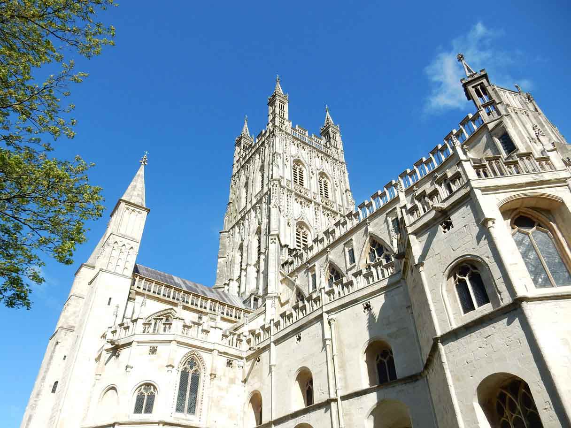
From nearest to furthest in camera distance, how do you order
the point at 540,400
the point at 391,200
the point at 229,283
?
the point at 540,400 → the point at 391,200 → the point at 229,283

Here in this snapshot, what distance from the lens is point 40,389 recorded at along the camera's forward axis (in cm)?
2327

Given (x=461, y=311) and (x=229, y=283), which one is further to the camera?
(x=229, y=283)

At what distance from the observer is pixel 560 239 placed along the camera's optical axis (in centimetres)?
1152

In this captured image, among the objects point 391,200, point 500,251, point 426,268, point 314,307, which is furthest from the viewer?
point 391,200

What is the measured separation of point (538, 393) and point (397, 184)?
60.0ft

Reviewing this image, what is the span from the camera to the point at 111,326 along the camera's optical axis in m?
22.3

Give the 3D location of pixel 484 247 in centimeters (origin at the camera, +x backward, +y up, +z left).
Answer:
(-1165, -93, -557)

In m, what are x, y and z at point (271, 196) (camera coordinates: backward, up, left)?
(-42.44, 1.75, 1.46)

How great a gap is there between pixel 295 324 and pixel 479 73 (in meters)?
17.1

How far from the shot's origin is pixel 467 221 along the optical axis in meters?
12.4

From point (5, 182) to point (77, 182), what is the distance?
1.95 meters

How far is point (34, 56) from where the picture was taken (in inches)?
498

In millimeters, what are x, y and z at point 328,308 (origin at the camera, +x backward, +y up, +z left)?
(-18422, -4171, -1903)

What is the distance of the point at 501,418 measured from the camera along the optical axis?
10.2 meters

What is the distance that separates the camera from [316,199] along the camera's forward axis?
47125mm

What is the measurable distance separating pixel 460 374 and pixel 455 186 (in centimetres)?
620

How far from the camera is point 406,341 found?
15.1 metres

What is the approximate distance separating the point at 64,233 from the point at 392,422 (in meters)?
12.9

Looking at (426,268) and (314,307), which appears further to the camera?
(314,307)

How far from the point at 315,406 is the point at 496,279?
9.46 meters

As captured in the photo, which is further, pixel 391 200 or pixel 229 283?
pixel 229 283

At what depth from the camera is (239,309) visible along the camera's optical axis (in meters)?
32.1
